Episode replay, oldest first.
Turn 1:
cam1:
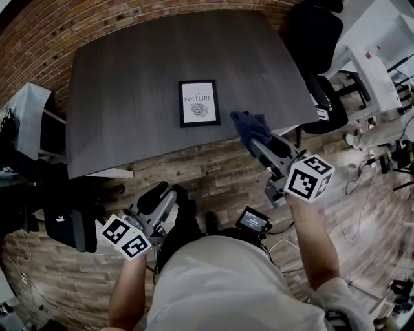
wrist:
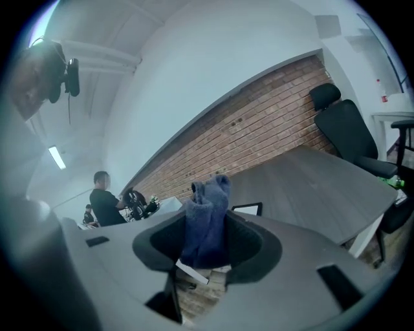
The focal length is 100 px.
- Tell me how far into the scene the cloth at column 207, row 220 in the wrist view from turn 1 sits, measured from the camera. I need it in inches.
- 3.6 inches.
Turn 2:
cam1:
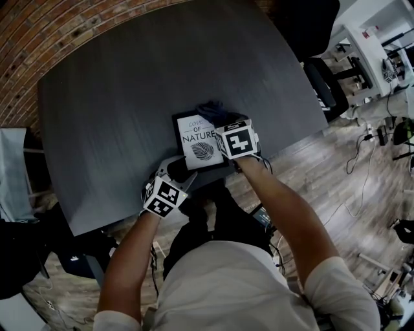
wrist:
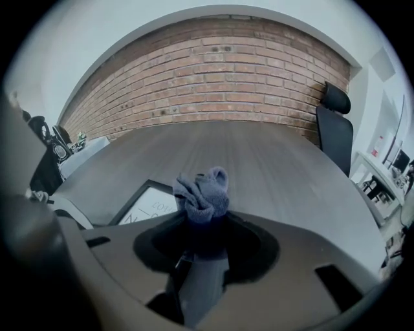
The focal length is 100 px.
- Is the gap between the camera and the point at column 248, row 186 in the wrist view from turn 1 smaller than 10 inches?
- No.
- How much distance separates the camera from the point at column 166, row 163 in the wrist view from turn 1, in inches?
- 53.3 inches.
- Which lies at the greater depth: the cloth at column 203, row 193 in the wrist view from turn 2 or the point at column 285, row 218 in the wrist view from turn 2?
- The point at column 285, row 218 in the wrist view from turn 2.
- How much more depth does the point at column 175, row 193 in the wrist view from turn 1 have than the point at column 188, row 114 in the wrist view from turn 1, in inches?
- 23.2 inches.
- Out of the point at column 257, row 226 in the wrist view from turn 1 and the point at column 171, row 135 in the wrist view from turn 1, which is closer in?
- The point at column 257, row 226 in the wrist view from turn 1.
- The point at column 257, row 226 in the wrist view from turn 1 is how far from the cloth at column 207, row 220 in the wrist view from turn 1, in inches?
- 1.9 inches.
